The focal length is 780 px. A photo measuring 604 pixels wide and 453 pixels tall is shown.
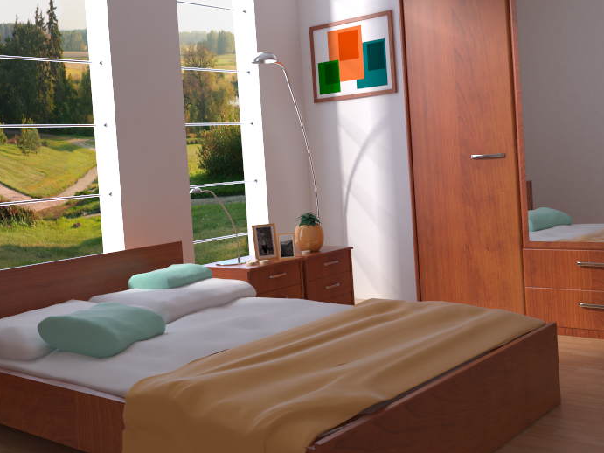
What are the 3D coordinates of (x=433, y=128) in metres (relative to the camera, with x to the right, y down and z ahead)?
(0.71, -0.54, 4.25)

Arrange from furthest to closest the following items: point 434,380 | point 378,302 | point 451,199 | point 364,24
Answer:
point 364,24, point 451,199, point 378,302, point 434,380

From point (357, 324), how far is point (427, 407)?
27.0 inches

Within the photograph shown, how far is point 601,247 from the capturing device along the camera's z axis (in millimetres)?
3783

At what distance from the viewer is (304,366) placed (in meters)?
2.36

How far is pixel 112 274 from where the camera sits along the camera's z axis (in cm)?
375

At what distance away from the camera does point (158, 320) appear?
118 inches

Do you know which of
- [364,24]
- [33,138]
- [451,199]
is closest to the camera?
[451,199]

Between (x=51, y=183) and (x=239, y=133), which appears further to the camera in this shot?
(x=239, y=133)

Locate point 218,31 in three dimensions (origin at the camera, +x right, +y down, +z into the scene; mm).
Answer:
(-740, -1744, 6816)

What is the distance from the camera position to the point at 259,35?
4973 millimetres

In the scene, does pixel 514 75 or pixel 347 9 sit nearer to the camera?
pixel 514 75

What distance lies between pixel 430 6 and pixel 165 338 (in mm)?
2391

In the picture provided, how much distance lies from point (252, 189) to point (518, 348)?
2753mm

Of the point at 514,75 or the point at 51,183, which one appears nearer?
the point at 514,75

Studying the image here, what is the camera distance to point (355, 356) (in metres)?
2.47

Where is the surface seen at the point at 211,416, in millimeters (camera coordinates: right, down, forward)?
(-237, 493, 2029)

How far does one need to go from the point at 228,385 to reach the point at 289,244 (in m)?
2.01

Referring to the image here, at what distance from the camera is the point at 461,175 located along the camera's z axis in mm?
4184

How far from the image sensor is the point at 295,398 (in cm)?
208

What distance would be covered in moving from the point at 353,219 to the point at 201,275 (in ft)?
5.64

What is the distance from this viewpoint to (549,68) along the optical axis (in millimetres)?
3830

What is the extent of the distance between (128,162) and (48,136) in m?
2.17
